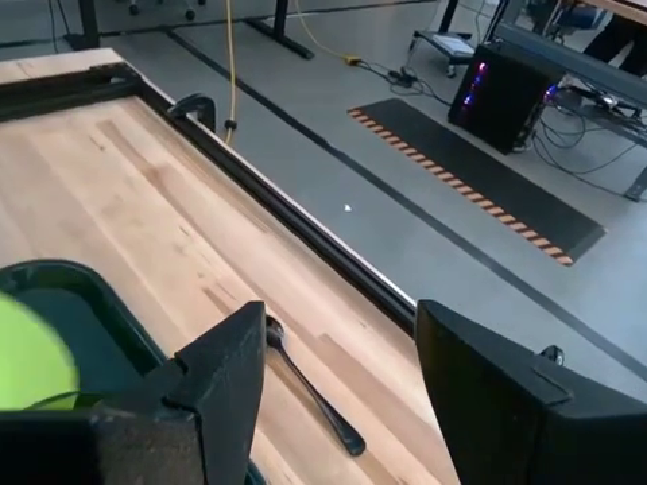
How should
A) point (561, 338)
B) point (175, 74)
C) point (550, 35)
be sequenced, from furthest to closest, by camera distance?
point (550, 35) → point (175, 74) → point (561, 338)

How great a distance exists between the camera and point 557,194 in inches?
101.08

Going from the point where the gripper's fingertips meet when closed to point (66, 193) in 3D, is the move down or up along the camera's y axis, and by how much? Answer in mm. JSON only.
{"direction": "up", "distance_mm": 78}

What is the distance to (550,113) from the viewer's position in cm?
344.7

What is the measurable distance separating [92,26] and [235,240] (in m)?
2.572

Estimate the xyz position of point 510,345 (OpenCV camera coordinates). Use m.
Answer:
(0.034, 0.019, 0.081)

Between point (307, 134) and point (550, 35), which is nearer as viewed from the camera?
point (307, 134)

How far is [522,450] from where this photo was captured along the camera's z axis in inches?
2.57

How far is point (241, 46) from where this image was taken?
323.1cm

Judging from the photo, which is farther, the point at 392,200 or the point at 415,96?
the point at 415,96

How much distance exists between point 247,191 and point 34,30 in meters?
2.938

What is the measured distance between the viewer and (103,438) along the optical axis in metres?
0.034

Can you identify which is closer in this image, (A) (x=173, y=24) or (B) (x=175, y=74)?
(B) (x=175, y=74)

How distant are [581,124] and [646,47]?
25.06 inches

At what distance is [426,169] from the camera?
8.213ft

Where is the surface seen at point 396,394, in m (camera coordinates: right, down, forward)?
(0.070, 0.145, 0.420)

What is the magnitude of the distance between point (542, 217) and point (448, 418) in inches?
100.05

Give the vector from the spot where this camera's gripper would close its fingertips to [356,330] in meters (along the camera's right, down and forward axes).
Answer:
(0.028, 0.075, 0.354)

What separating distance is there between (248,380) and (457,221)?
7.265 ft

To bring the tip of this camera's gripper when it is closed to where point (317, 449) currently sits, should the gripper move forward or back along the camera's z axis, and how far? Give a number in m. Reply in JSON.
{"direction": "forward", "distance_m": 0.257}

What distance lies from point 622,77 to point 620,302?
1501mm

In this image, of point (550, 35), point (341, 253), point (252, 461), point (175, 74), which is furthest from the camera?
point (550, 35)

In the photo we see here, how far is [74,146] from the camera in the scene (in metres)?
0.585

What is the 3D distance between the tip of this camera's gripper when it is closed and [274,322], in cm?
34.3

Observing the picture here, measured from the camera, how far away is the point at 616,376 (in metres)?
1.662

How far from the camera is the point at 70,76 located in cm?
68.6

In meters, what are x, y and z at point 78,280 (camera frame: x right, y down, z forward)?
(-0.239, 0.038, 0.415)
